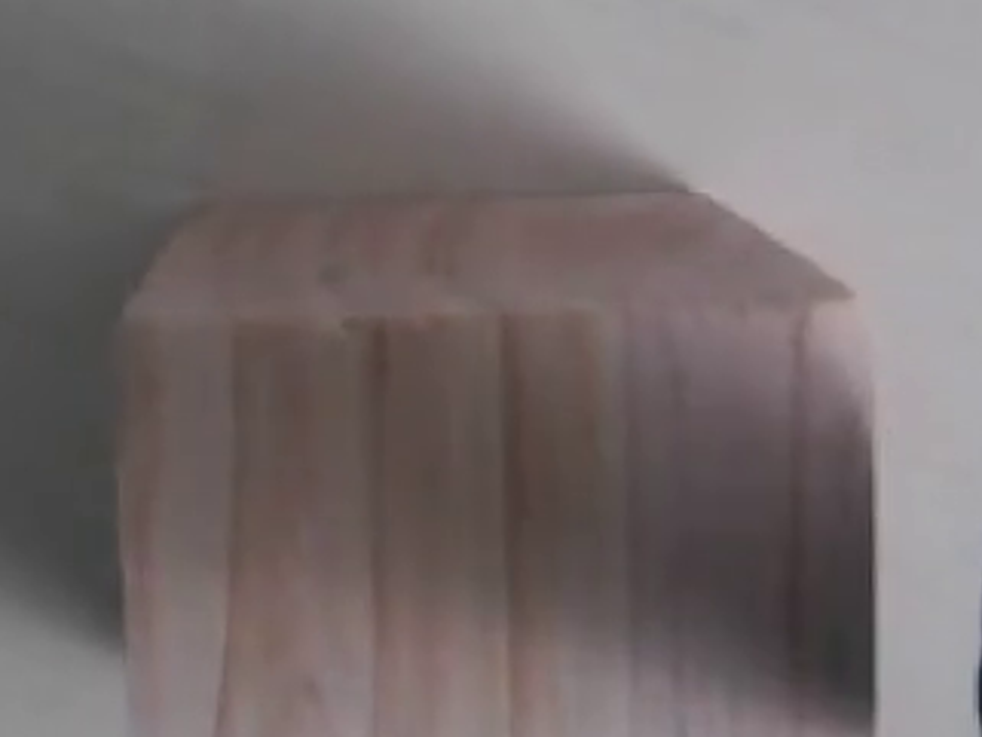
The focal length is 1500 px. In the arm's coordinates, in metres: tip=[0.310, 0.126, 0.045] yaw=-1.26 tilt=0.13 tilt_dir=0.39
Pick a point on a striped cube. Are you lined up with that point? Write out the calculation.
Striped cube: at (491, 548)
Where the gripper would land: (382, 619)
Error right in the image ≈ 0.008 m
Error up in the image ≈ 0.007 m
Image right, in the arm's axes = (cos(yaw), sin(yaw)) = (cos(-1.26), sin(-1.26)) = (0.306, -0.952)
Image up, in the arm's axes = (-sin(yaw), cos(yaw)) = (0.952, 0.306)
Move = error right · image right + error up · image up = 0.008 · (0.306, -0.952) + 0.007 · (0.952, 0.306) = (0.009, -0.005) m
New position = tip + move = (0.310, 0.126) + (0.009, -0.005) = (0.319, 0.121) m
Distance to move = √(0.009² + (-0.005)²) = 0.010 m
Lined up (within 0.02 m)? 0.010 < 0.02, so yes
